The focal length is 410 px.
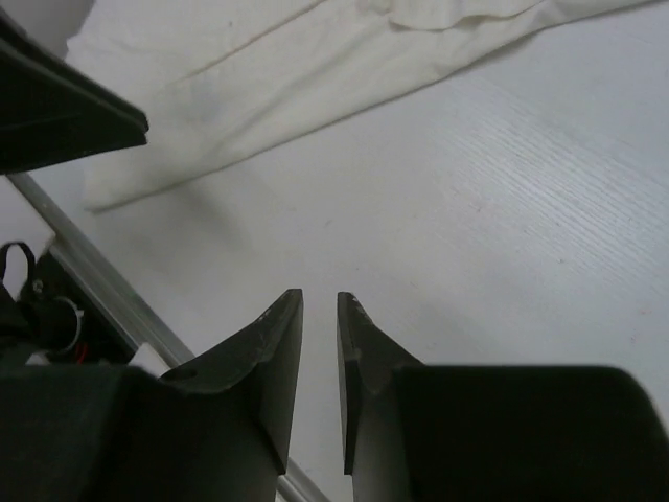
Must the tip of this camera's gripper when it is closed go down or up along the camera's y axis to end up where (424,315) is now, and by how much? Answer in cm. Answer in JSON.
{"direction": "down", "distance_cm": 3.2}

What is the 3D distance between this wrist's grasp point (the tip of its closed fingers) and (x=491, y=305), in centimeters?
21.9

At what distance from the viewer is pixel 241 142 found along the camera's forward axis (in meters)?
0.414

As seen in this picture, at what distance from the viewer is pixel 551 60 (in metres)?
0.315

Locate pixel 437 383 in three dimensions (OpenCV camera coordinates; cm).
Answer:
(0.9, 1.2, 3.8)

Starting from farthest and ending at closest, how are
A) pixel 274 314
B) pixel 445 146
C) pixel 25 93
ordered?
pixel 445 146 > pixel 25 93 > pixel 274 314

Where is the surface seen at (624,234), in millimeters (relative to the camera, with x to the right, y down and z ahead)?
(210, -16, 293)

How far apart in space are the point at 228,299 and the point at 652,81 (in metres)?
0.396

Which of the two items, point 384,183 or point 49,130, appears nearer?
point 49,130

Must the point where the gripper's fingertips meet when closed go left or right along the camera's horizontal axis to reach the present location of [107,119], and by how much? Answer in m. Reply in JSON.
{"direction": "left", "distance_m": 0.128}

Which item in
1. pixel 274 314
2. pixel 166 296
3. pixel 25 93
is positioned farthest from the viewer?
pixel 166 296

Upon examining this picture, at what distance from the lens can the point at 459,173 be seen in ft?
1.106

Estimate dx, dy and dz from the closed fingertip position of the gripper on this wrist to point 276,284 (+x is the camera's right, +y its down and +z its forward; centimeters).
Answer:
(-5.0, 1.0, 24.5)

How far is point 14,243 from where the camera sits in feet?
1.696

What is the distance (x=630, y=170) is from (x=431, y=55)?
0.181 meters

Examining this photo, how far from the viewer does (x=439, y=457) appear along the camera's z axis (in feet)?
0.121

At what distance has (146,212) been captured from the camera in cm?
45.9

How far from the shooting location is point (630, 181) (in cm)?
29.3

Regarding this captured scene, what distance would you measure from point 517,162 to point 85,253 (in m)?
0.486

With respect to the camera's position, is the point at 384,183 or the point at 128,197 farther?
the point at 128,197

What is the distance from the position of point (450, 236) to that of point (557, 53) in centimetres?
16.3

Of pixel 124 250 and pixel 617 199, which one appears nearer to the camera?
pixel 617 199

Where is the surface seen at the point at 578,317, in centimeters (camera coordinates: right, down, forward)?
(18.1, 4.5, 30.2)

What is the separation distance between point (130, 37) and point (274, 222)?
303 millimetres

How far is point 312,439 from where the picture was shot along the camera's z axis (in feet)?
1.235

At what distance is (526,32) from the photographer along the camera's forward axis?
1.057ft

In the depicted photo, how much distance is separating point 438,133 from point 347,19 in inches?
5.66
